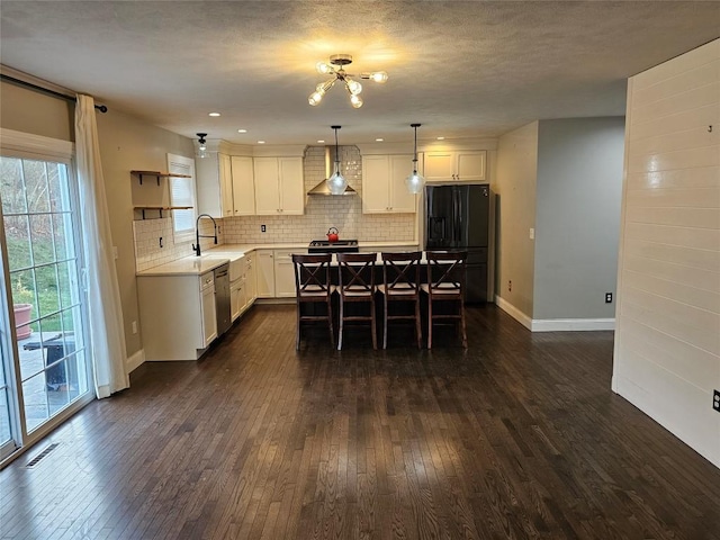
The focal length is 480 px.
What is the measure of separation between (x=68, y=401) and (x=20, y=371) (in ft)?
2.15

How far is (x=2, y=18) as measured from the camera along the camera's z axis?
2.15 metres

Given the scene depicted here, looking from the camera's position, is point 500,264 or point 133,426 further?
point 500,264

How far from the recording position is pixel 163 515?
2400mm

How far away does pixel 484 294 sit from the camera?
280 inches

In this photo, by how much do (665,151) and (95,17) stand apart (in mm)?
3379

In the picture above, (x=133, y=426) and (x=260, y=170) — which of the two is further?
(x=260, y=170)

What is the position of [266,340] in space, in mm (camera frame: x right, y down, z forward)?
(-1063, 796, 5480)

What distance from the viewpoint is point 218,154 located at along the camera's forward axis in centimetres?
664

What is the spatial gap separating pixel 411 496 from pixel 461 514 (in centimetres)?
28

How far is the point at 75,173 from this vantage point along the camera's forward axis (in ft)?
12.0

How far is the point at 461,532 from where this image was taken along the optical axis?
2.24m

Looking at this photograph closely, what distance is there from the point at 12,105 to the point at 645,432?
4.55m

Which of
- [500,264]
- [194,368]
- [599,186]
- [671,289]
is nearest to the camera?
[671,289]

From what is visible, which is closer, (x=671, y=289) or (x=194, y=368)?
(x=671, y=289)

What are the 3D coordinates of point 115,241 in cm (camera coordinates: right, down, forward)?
(-214, -25, 423)

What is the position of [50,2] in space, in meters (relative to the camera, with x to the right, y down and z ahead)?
(-1.29, -1.11, 2.01)

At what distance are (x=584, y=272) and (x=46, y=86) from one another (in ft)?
17.6

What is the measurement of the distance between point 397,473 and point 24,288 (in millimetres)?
2669

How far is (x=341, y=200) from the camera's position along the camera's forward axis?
301 inches

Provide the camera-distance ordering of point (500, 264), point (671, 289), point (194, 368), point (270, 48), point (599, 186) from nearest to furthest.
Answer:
1. point (270, 48)
2. point (671, 289)
3. point (194, 368)
4. point (599, 186)
5. point (500, 264)

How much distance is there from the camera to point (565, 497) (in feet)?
8.16

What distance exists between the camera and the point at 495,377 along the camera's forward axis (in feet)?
13.8
